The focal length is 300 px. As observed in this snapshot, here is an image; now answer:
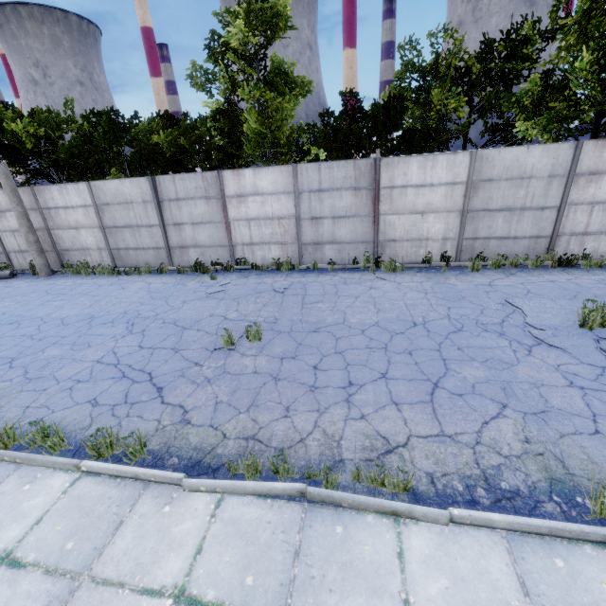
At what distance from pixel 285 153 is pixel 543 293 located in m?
10.5

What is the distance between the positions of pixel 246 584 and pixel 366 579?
1102 millimetres

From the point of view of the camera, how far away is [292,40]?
213ft

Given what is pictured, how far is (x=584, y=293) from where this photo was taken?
25.9 feet

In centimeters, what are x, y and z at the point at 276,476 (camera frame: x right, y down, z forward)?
(-32, 215, 376)

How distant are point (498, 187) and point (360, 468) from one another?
33.3 feet

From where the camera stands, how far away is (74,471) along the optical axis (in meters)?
4.04

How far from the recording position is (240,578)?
9.29 ft

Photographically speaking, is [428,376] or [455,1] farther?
[455,1]

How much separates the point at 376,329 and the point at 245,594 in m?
5.20

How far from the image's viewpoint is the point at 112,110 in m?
15.0

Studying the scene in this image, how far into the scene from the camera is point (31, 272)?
13.7 meters

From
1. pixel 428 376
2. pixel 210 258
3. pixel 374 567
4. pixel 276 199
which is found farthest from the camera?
pixel 210 258

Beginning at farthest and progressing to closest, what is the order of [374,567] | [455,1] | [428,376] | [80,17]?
[80,17], [455,1], [428,376], [374,567]

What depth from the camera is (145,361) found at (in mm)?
6445

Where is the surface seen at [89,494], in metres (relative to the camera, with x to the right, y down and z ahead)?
(-2.62, 2.35, 3.71)

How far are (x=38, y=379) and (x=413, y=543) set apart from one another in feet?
23.6

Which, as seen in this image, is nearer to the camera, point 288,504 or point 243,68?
point 288,504

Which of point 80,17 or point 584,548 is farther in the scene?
point 80,17

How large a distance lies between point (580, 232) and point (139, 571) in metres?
13.8

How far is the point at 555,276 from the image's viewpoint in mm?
9297

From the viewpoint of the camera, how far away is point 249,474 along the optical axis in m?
3.66

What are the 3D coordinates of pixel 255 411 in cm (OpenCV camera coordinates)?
(-76, 173, 483)
